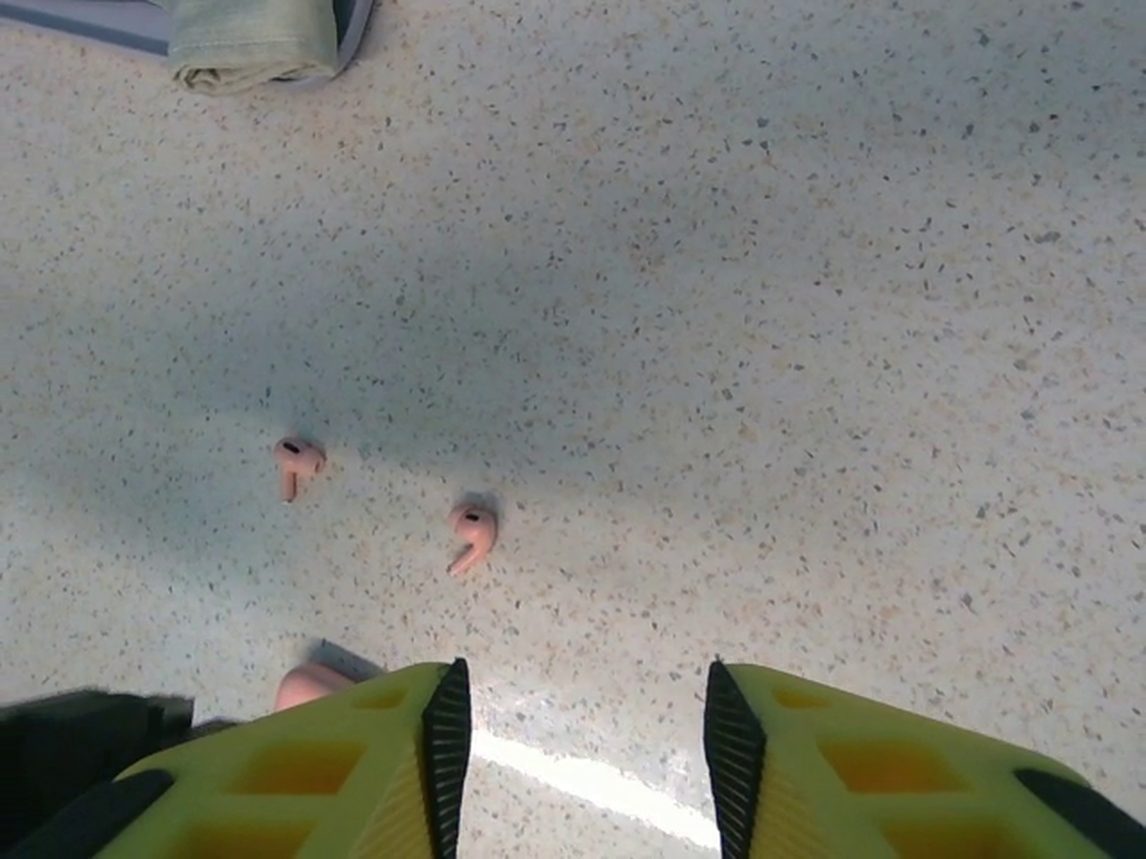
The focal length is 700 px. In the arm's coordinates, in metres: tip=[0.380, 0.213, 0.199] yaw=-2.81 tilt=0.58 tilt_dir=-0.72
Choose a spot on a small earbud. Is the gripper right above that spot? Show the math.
Small earbud: at (471, 523)
Going straight down, the gripper lands at: (736, 543)
Gap right in the image ≈ -0.107 m
Gap up in the image ≈ 0.007 m
Image right, in the arm's axes = (cos(yaw), sin(yaw)) = (cos(-2.81), sin(-2.81)) = (-0.946, -0.326)
Image up, in the arm's axes = (-sin(yaw), cos(yaw)) = (0.326, -0.946)
Move = gap right × image right + gap up × image up = -0.107 × (-0.946, -0.326) + 0.007 × (0.326, -0.946) = (0.104, 0.028) m
Goal = tip + move = (0.380, 0.213) + (0.104, 0.028) = (0.484, 0.241) m
Distance to move = √(0.104² + 0.028²) = 0.108 m
Lined up (within 0.02 m)? 0.108 ≥ 0.02, so no
